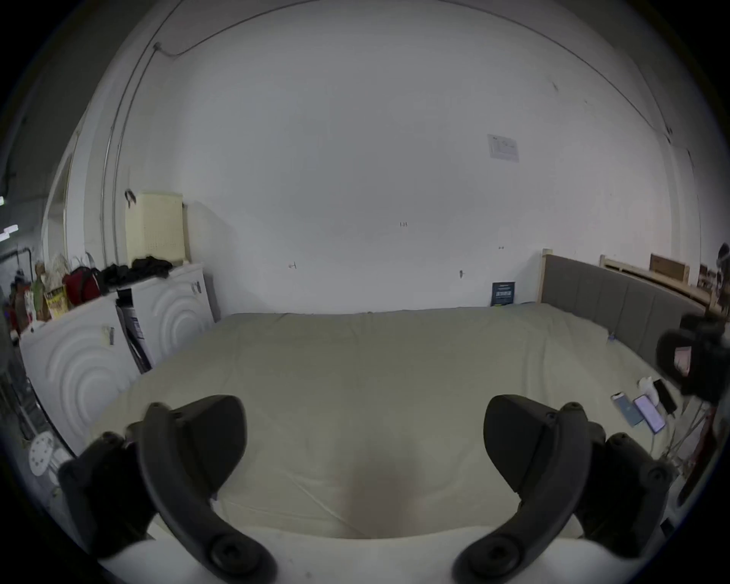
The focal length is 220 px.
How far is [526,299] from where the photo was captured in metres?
1.184

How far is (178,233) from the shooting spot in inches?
41.15

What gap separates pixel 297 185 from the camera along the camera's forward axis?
108.7 centimetres

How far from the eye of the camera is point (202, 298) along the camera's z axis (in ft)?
3.575

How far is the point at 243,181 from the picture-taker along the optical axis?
108.3 cm

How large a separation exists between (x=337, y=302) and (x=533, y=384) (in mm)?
1044

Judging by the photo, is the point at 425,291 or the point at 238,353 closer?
the point at 238,353

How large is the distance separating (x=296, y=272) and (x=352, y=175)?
0.633 meters

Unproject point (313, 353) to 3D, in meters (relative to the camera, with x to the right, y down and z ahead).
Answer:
(-0.186, 0.216, 0.741)

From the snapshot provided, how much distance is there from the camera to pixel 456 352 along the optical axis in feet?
2.231

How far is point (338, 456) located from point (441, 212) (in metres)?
1.169

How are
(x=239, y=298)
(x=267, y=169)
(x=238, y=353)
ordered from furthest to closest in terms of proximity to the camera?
(x=239, y=298) → (x=267, y=169) → (x=238, y=353)

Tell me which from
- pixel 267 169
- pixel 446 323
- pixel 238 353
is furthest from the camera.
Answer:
pixel 267 169

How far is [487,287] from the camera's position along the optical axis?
118.4 centimetres

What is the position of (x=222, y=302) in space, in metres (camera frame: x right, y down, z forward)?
(-1.004, 0.068, 1.305)

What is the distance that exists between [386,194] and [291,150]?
2.042 ft

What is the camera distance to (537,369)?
0.508 metres

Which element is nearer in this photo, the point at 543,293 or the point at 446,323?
the point at 446,323

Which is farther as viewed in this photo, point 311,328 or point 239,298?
point 239,298

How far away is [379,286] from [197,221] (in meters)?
1.325

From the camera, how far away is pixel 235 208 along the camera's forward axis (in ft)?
3.707

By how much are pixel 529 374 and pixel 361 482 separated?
550 mm

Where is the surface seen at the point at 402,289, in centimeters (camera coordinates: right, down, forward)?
(20.8, -2.1, 121.2)
